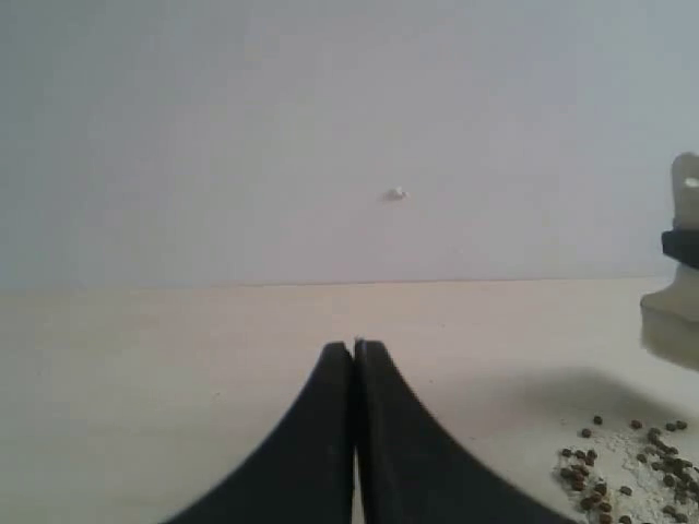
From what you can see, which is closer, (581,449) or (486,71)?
(581,449)

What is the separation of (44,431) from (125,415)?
0.060 meters

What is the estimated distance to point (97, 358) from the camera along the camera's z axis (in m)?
0.535

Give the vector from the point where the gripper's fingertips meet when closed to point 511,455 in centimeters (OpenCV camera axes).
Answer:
(12.7, 13.9, 30.5)

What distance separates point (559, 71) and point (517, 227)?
0.198 meters

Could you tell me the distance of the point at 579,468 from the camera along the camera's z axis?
414 mm

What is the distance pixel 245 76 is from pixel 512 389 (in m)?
0.423

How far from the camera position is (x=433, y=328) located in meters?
0.610

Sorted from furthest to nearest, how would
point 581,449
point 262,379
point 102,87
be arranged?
point 102,87
point 262,379
point 581,449

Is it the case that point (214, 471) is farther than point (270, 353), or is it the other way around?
point (270, 353)

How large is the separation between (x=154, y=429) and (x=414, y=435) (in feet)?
1.371

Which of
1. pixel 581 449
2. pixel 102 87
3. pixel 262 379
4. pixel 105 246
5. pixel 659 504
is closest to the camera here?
pixel 659 504

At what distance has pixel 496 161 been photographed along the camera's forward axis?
66.9cm

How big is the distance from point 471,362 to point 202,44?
43.3 centimetres

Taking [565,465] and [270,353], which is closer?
[565,465]

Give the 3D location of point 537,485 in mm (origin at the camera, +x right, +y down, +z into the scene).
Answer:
(139, 181, 397)

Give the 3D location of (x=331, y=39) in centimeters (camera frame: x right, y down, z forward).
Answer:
(-1.7, -21.5, 58.7)

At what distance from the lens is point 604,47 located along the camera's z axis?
0.629m

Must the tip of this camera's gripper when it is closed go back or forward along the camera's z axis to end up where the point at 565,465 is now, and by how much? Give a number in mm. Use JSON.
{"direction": "forward", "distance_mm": 298}

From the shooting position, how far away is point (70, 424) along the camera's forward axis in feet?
1.459

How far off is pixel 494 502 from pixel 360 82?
0.586 metres

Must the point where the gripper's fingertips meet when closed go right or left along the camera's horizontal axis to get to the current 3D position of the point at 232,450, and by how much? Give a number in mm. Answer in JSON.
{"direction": "left", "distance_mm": 91}

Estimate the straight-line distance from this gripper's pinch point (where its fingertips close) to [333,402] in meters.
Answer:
0.031

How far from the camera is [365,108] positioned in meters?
0.622

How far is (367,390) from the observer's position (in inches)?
3.67

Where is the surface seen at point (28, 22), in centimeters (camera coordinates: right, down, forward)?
(-31.9, -21.6, 54.5)

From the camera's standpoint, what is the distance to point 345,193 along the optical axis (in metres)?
0.660
